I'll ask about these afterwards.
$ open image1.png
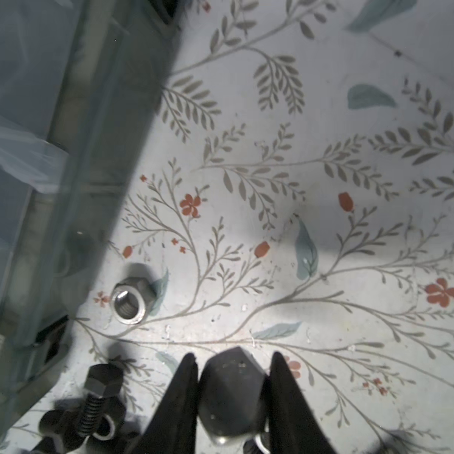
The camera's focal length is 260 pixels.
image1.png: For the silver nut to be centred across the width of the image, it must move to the right.
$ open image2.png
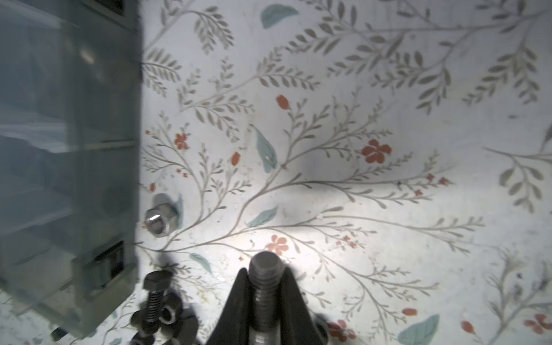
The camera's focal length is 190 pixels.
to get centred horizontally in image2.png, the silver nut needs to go right.
